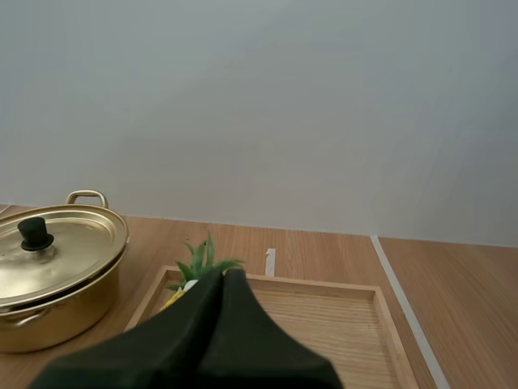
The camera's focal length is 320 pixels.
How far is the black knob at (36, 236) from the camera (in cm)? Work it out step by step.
Actual size ≈ 3.3 cm
Edges: (32, 217), (39, 250)
Size in pixels = √((39 − 32)² + (250 − 217)²) = 34 px
Distance = focal length × actual size / size in pixels = 320 × 3.3 / 34 = 31.1 cm
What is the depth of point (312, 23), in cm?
39.1
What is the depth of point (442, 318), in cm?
35.9
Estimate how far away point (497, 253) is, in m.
0.49
